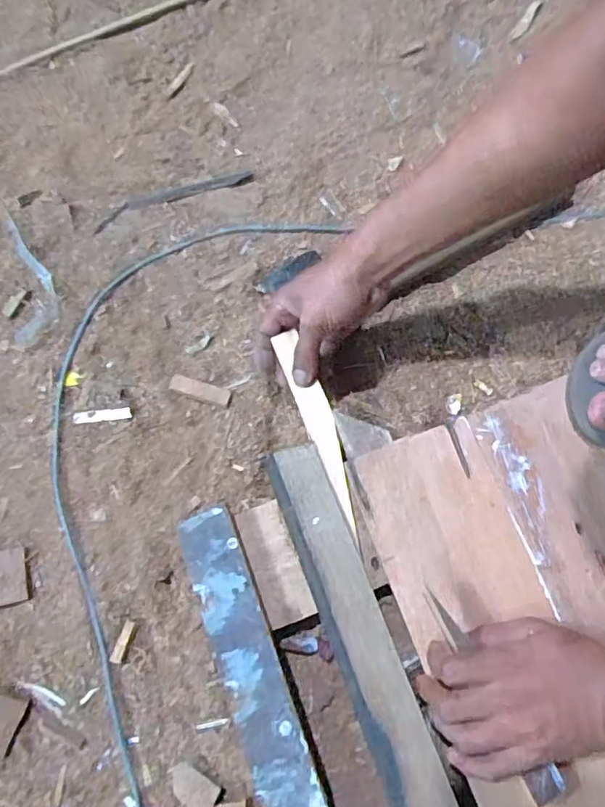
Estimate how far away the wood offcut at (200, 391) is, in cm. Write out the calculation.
Endpoints: (169, 382), (231, 400)
Actual span ~ 6.7 cm
Apparent span = sqrt((231 - 169)**2 + (400 - 382)**2) = 65 px
Focal length ~ 560 px
Distance from the camera = focal length * actual span / apparent span = 560 * 6.7 / 65 = 57.7 cm
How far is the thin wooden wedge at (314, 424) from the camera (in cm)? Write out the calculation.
Endpoints: (272, 336), (357, 544)
Actual span ~ 20.6 cm
Apparent span = sqrt((357 - 272)**2 + (544 - 336)**2) = 225 px
Distance from the camera = focal length * actual span / apparent span = 560 * 20.6 / 225 = 51.3 cm
